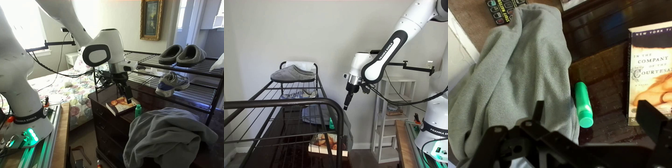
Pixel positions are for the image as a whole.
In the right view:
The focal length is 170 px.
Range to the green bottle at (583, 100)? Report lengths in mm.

Around 286 millimetres

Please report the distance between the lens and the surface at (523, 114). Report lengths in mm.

Around 309 millimetres

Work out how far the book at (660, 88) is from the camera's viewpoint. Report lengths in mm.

Around 313 millimetres

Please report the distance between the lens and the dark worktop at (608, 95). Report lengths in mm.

Around 355 millimetres

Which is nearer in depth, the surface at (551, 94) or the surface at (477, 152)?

The surface at (477, 152)

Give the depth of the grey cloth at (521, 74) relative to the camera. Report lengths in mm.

Around 319 millimetres

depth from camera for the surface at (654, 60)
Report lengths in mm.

Around 286 millimetres

